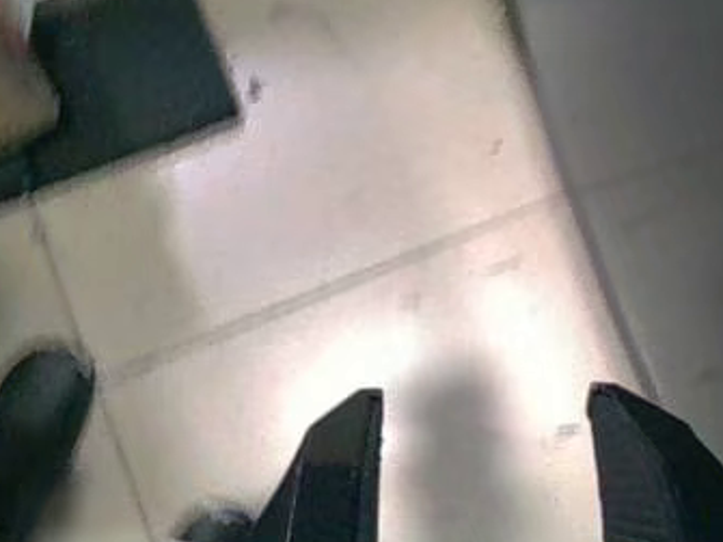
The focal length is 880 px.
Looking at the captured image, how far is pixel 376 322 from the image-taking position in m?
0.686

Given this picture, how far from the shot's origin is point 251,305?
688mm

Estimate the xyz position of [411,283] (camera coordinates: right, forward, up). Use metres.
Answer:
(0.040, 0.691, -0.011)

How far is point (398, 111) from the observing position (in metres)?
0.702

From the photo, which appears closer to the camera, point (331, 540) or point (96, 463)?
point (331, 540)

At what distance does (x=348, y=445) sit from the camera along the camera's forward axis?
96 mm

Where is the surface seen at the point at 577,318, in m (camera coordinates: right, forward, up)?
(0.167, 0.669, -0.037)

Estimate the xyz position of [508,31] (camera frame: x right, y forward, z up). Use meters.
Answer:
(0.119, 0.709, 0.193)

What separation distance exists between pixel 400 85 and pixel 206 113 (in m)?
0.155

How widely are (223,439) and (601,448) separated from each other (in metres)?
0.591

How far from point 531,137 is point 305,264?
0.682ft

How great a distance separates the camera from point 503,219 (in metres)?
0.703

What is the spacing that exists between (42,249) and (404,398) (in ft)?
0.996

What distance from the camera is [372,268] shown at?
695 millimetres

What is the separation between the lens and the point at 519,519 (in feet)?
2.101

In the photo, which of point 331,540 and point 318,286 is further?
point 318,286

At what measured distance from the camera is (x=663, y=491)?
0.087 m

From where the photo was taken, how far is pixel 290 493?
0.294 feet

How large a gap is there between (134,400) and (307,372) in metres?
0.134

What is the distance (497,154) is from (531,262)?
9.2cm

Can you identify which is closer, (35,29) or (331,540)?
(331,540)
